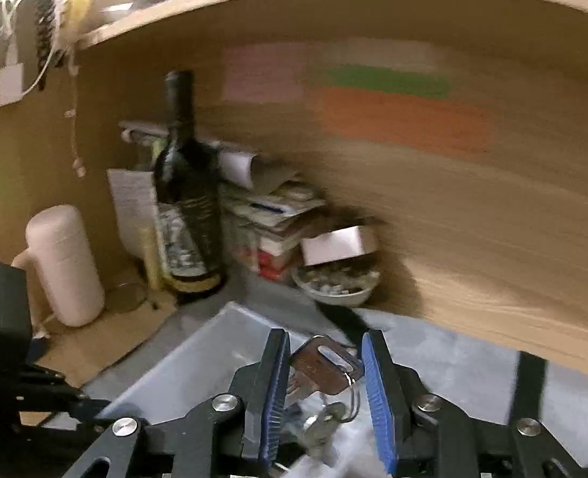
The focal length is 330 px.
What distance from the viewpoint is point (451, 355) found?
1.081ft

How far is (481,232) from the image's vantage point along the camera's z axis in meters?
0.35

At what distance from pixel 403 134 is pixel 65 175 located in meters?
0.44

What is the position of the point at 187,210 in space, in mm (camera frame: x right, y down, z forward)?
(-111, -30, 330)

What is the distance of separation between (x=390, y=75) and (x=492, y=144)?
0.14 metres

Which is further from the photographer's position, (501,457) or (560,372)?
(560,372)

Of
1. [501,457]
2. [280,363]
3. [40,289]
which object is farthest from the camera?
[40,289]

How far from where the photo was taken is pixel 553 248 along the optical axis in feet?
0.99

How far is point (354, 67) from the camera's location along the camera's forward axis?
0.36m

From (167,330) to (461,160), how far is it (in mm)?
394

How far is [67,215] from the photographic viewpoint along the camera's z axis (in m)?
0.33

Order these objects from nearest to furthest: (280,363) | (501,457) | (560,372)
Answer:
(501,457), (280,363), (560,372)

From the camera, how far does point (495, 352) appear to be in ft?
1.06

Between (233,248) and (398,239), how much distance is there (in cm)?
21.5

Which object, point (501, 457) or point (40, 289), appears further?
point (40, 289)

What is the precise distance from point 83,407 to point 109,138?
37.1cm

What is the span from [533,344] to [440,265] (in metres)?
0.18

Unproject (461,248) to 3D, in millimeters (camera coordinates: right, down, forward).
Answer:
(206, 10, 373)

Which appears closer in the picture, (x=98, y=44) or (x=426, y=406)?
(x=426, y=406)

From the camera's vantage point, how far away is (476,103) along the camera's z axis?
300 mm

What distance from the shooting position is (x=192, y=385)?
0.27 m

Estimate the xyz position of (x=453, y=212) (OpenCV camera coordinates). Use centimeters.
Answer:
(19.0, -3.4, 36.4)

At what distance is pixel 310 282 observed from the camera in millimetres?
396
